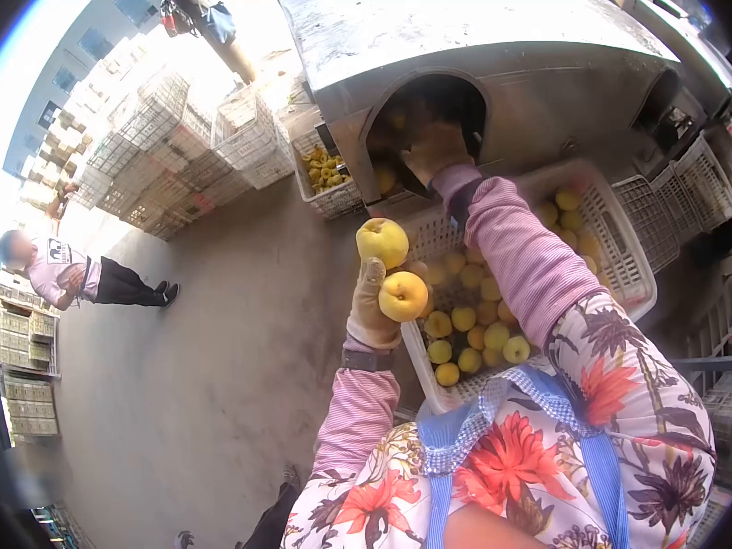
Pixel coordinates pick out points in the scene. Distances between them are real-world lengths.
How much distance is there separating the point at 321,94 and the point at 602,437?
1.299 ft

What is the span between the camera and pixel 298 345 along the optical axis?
149.7 cm

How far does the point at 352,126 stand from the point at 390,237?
0.134 m

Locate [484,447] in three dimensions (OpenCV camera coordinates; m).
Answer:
(0.104, 0.151, 0.196)

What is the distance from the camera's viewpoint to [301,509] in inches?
8.09

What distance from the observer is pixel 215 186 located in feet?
5.804

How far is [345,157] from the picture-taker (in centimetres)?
32.4

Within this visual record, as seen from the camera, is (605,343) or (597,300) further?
(597,300)

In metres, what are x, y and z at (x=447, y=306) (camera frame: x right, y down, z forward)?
(0.214, 0.085, 0.717)

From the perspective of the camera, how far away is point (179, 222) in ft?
6.616

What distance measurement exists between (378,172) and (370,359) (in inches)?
11.65

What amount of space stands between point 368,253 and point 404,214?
18.3 centimetres

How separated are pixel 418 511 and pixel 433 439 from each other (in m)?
0.088

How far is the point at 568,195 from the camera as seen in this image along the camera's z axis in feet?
1.730

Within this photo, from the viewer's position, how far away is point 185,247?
204.0 centimetres

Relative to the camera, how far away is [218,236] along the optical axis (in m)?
1.948

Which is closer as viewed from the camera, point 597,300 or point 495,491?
point 495,491

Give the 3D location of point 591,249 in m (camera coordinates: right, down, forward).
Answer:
(0.531, -0.061, 0.503)

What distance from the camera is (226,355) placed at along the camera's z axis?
1635 millimetres

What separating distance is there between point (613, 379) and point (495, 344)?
1.520ft
